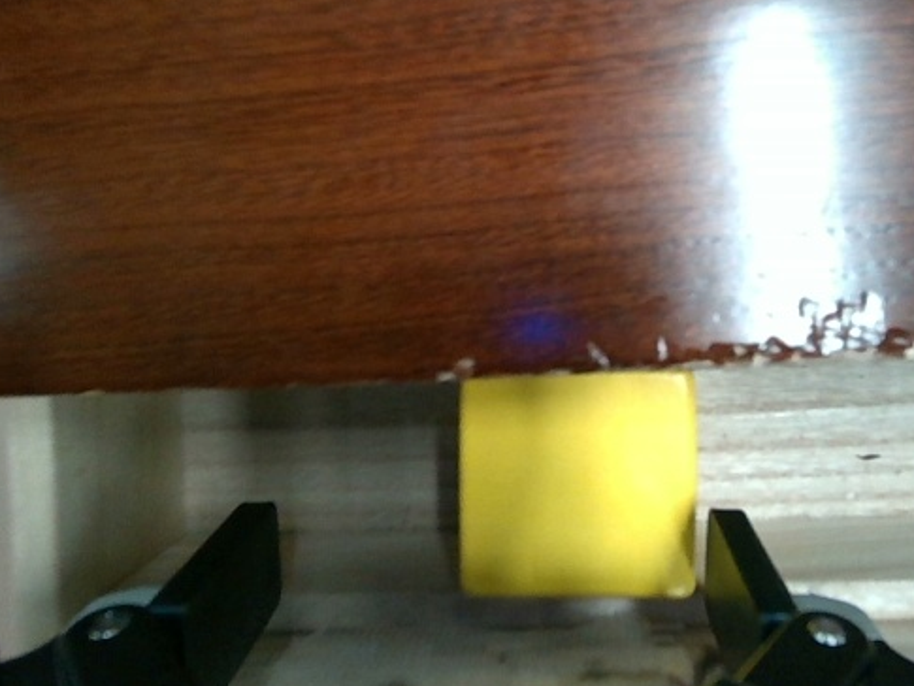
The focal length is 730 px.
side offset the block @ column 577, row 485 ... 17mm right
